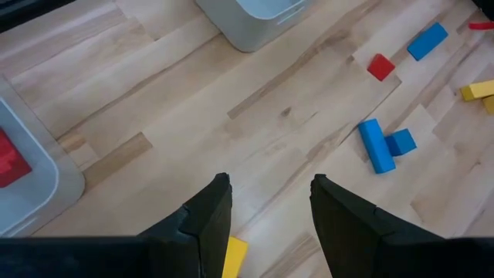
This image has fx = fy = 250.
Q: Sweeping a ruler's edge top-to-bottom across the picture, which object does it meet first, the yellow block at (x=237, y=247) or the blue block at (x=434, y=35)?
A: the blue block
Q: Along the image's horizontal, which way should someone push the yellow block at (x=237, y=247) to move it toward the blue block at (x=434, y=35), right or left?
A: right
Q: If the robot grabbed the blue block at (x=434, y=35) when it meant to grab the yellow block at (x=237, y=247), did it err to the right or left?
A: right
